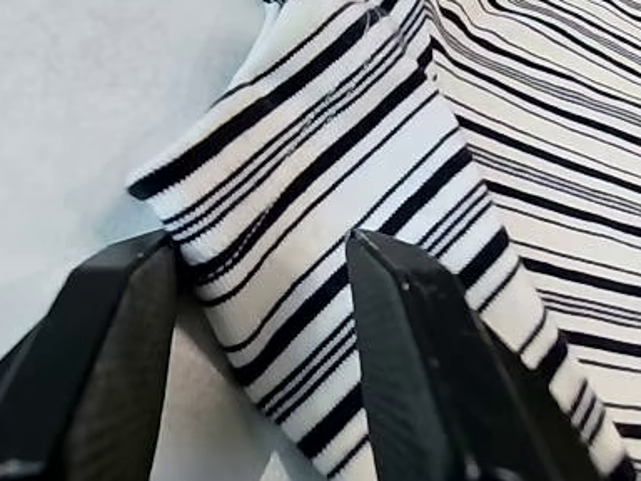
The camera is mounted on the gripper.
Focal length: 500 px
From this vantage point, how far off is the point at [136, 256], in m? about 0.08 m
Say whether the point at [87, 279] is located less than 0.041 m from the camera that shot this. no
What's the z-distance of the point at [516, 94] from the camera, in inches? about 7 in
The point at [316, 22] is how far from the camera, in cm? about 13 cm
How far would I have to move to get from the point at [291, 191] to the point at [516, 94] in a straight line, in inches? about 4 in
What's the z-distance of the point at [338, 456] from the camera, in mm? about 103 mm
